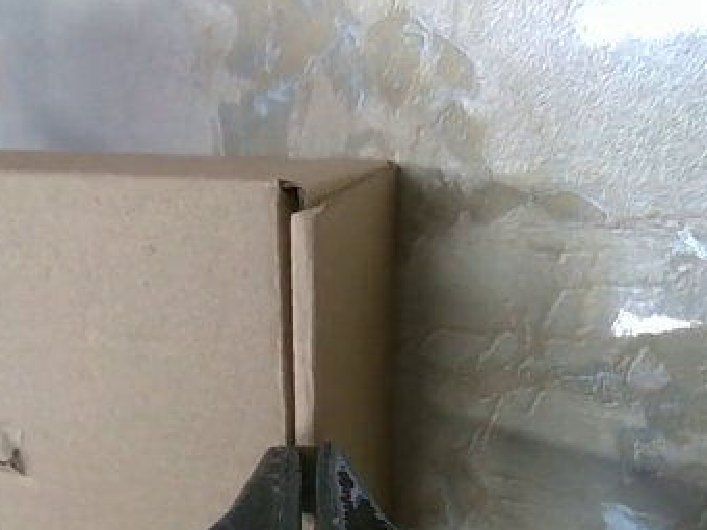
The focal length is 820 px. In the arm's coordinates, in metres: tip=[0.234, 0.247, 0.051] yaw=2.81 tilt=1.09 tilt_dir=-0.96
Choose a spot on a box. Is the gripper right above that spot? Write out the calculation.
Box: pixel (40, 356)
Going straight down, the gripper lands at: (475, 420)
Offset right in the image ≈ -0.053 m
Offset up in the image ≈ 0.012 m
Image right, in the arm's axes = (cos(yaw), sin(yaw)) = (cos(2.81), sin(2.81)) = (-0.946, 0.326)
Image up, in the arm's axes = (-sin(yaw), cos(yaw)) = (-0.326, -0.946)
Move = offset right × image right + offset up × image up = -0.053 × (-0.946, 0.326) + 0.012 × (-0.326, -0.946) = (0.046, -0.029) m
Goal = tip + move = (0.234, 0.247) + (0.046, -0.029) = (0.280, 0.218) m
Distance to move = √(0.046² + (-0.029)²) = 0.054 m
Lined up (within 0.02 m)? 0.054 ≥ 0.02, so no
